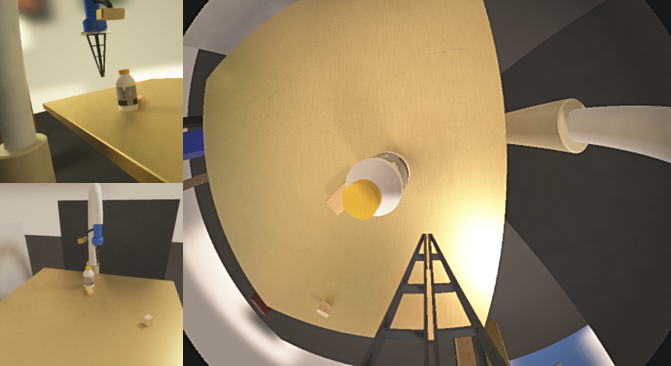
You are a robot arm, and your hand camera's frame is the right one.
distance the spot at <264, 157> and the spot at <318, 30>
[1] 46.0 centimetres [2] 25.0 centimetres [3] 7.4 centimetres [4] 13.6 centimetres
[2] 25.0 centimetres
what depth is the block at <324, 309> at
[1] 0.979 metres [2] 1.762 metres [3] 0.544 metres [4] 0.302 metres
[4] 0.302 metres
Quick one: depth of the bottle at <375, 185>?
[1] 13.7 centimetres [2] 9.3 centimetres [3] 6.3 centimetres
[1] 13.7 centimetres
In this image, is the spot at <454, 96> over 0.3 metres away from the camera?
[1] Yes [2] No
[2] No
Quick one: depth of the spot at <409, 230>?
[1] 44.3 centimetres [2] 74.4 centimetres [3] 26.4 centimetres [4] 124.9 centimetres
[3] 26.4 centimetres
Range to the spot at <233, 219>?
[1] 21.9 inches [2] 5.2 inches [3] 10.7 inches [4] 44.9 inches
[3] 10.7 inches
